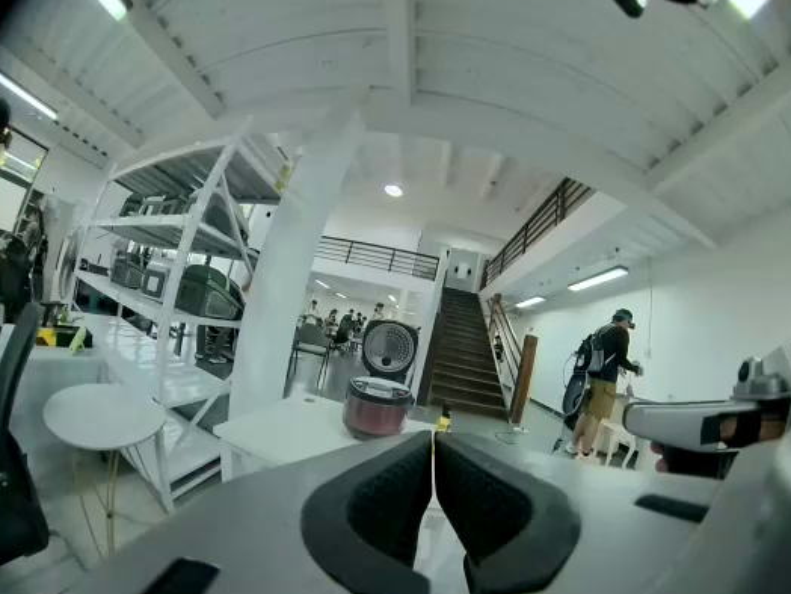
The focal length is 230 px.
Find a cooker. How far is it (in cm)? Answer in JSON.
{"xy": [379, 408], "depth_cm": 71.9}
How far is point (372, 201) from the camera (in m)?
6.391
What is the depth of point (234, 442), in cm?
50.8
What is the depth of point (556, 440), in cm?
246.4
